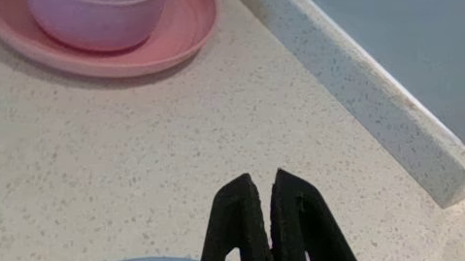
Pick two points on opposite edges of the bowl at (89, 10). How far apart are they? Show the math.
Physical size ~ 9.6 cm
Endpoints: (27, 1), (158, 20)
Apparent size = sqrt((158 - 27)**2 + (20 - 1)**2) = 132 px
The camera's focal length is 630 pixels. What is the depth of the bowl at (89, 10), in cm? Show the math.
Distance = focal length * physical size / apparent size = 630 * 9.6 / 132 = 45.8 cm
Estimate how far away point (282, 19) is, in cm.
54.4
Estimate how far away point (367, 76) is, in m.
0.49
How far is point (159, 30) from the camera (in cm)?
50.5
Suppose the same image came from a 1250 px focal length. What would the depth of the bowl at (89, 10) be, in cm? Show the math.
Distance = focal length * physical size / apparent size = 1250 * 9.6 / 132 = 90.9 cm
